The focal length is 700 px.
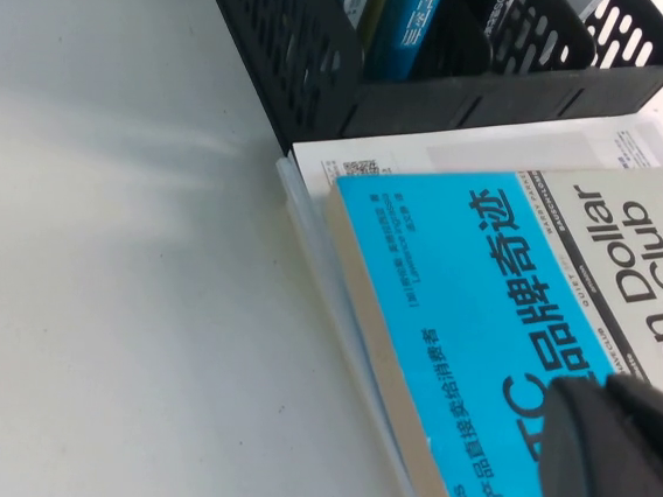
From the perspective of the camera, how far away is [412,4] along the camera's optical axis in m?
0.350

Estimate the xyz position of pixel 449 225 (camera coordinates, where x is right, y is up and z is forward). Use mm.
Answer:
(59, 11, 350)

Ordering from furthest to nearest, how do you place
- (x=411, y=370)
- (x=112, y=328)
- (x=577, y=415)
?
1. (x=112, y=328)
2. (x=411, y=370)
3. (x=577, y=415)

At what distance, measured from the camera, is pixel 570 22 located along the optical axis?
1.564ft

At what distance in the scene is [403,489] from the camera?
0.976 feet

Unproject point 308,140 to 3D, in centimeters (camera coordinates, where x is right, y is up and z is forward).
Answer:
(-1.3, 6.3, 40.9)

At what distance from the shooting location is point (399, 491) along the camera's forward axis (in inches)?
13.35

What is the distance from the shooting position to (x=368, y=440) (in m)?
0.348

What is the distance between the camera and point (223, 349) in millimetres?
349

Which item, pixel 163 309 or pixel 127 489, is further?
pixel 163 309

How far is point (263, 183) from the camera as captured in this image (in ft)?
1.376

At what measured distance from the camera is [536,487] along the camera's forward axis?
28.4 centimetres

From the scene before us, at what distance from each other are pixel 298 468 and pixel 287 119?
0.208 metres

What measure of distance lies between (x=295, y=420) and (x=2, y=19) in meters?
0.294

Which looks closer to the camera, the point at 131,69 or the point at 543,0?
the point at 131,69

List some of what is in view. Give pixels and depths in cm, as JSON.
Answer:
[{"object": "flat book", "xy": [456, 298], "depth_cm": 32.6}]

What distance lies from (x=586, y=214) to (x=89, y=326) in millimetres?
267

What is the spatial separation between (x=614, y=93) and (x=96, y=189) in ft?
1.080
